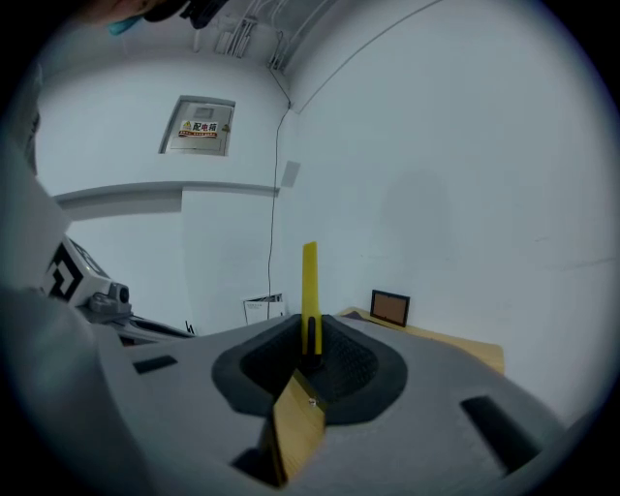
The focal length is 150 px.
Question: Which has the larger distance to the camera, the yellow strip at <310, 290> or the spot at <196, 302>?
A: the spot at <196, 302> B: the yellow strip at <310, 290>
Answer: A: the spot at <196, 302>

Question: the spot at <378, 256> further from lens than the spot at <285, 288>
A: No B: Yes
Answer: A: No

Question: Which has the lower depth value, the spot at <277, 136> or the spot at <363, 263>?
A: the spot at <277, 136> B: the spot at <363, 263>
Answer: B: the spot at <363, 263>

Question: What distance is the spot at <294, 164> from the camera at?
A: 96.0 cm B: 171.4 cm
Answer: A: 96.0 cm

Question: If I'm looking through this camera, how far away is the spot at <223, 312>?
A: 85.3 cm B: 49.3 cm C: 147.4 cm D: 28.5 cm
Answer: A: 85.3 cm

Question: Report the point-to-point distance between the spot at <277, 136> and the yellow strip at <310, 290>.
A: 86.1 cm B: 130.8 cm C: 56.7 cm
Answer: B: 130.8 cm

